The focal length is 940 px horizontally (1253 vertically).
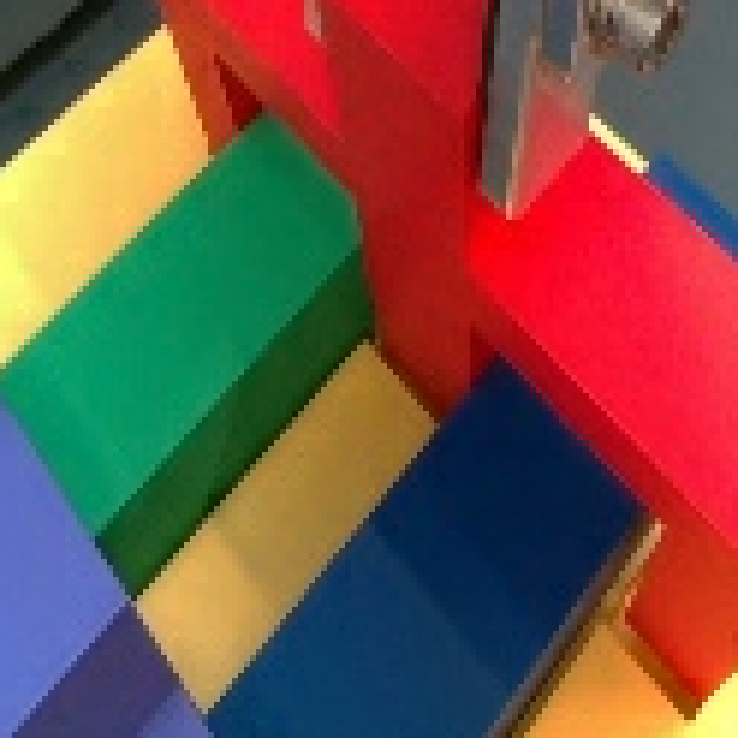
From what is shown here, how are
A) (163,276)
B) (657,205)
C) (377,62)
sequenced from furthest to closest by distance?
1. (163,276)
2. (657,205)
3. (377,62)

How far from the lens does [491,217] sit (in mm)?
159

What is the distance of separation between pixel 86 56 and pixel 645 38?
0.911 feet

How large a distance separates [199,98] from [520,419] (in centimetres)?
10.3

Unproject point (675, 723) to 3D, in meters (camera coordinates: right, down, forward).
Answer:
(0.062, 0.054, 0.194)

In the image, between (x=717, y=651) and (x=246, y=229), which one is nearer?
(x=717, y=651)

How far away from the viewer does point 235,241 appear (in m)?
0.206

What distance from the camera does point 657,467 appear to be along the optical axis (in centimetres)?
14.4

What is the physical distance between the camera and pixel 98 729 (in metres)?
0.143

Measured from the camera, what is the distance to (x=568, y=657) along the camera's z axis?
193 millimetres

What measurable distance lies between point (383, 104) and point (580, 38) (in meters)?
0.042

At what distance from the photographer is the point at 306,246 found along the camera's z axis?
0.671 ft

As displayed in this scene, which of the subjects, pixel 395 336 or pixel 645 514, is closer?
pixel 645 514

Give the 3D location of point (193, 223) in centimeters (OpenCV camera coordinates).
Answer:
(-3.9, -2.5, 20.8)

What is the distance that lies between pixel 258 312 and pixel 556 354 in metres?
0.073

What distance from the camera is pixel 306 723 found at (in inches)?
6.66

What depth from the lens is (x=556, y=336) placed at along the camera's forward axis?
15.2 cm

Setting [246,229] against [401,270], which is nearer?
[401,270]

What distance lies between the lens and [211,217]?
0.683 feet

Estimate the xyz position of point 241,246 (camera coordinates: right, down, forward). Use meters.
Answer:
(-0.028, -0.020, 0.205)

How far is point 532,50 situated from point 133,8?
10.56 inches

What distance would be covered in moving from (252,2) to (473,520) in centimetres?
8.6

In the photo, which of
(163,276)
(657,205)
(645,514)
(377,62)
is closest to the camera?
(377,62)
